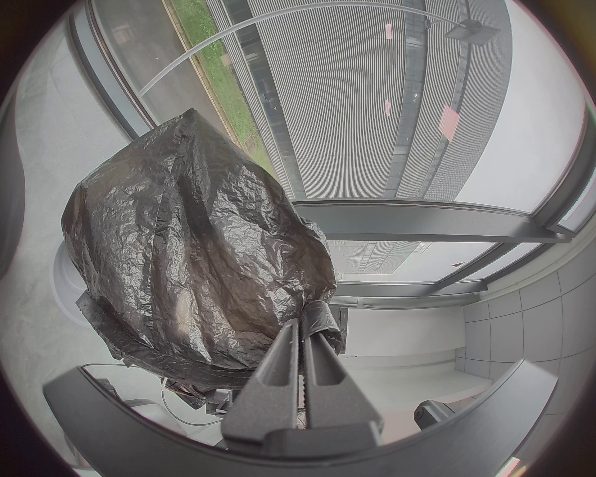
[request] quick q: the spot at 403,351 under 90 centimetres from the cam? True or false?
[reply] false
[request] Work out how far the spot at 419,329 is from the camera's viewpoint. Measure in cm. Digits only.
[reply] 177.3
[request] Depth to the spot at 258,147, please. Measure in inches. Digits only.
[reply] 19.9
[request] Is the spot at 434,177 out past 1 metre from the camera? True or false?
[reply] false
